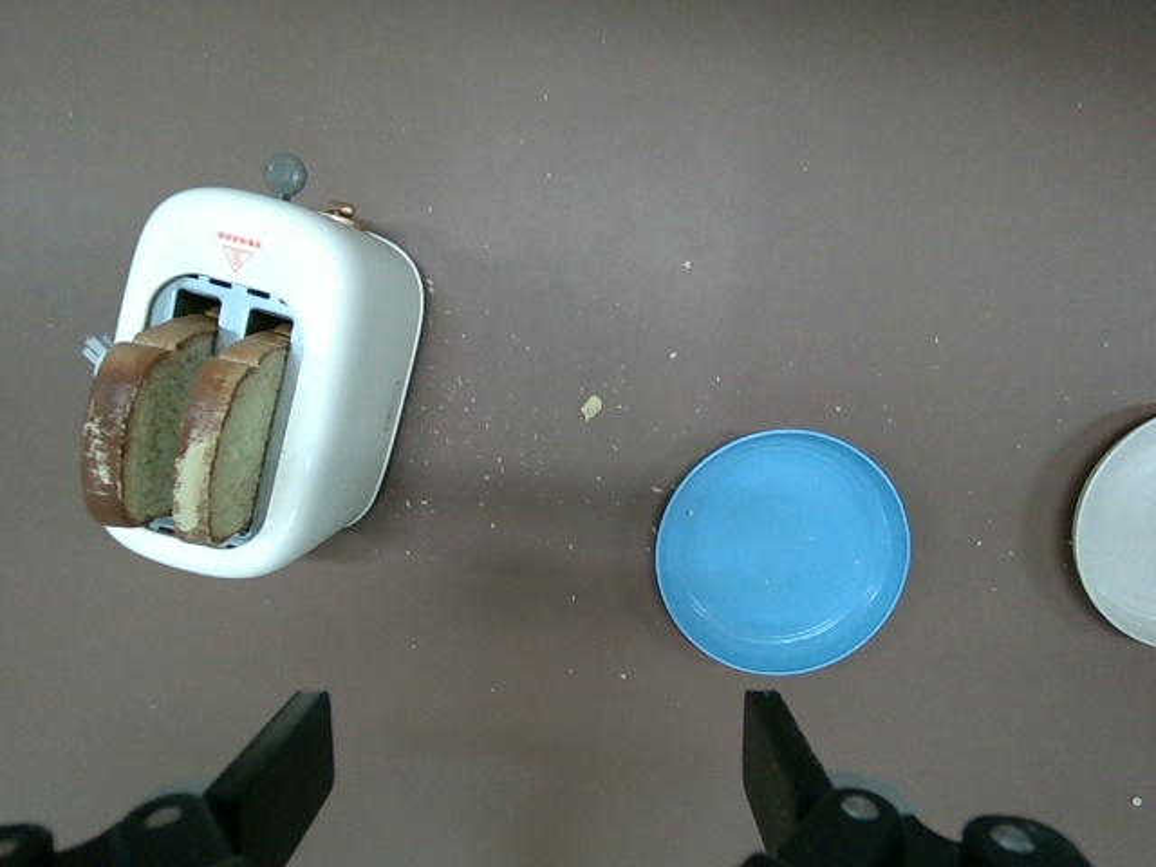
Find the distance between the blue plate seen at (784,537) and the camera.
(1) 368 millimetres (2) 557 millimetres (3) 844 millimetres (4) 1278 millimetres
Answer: (2) 557 millimetres
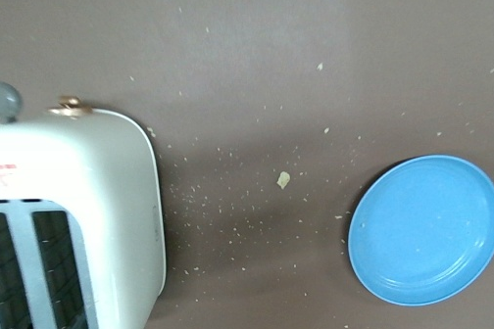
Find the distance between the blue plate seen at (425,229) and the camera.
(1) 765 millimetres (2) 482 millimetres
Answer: (2) 482 millimetres
